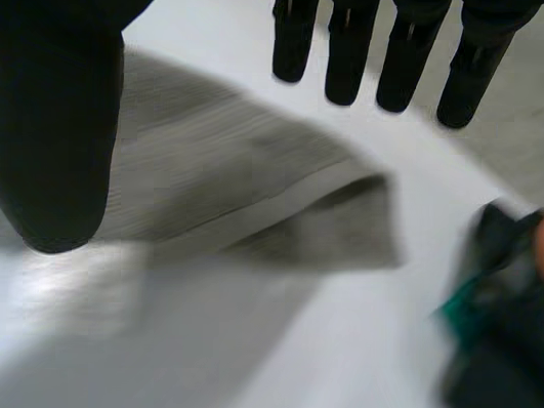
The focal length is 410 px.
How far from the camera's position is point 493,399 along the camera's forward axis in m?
0.241

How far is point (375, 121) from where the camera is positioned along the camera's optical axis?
527mm

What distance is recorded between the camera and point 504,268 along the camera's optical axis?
28.0cm

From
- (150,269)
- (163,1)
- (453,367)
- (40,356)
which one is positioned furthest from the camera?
(163,1)

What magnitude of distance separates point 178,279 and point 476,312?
22.4 cm

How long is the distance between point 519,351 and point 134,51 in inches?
14.97

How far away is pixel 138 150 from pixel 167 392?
16.7 centimetres

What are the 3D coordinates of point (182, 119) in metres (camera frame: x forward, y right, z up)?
(0.334, -0.073, 0.069)

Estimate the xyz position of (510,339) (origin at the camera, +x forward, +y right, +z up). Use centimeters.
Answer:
(24.9, 15.2, -8.7)

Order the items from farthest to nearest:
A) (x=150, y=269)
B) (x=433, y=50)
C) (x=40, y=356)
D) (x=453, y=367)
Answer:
(x=433, y=50) > (x=453, y=367) > (x=150, y=269) > (x=40, y=356)

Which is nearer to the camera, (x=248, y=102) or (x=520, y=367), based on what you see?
(x=520, y=367)

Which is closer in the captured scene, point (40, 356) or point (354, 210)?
point (40, 356)

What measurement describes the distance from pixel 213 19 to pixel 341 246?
0.327 m

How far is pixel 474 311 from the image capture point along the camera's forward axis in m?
0.303

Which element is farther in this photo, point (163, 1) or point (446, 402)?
point (163, 1)

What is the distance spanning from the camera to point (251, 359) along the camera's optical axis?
22.2cm

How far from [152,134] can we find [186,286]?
130mm

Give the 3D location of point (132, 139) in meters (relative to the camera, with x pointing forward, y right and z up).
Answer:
(0.293, -0.100, 0.046)

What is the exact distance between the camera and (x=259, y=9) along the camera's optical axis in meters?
0.585

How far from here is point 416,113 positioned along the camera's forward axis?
0.638 meters

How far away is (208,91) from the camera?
0.380 metres

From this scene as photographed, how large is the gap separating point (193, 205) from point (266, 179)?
78 mm

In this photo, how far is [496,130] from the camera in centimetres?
59.9
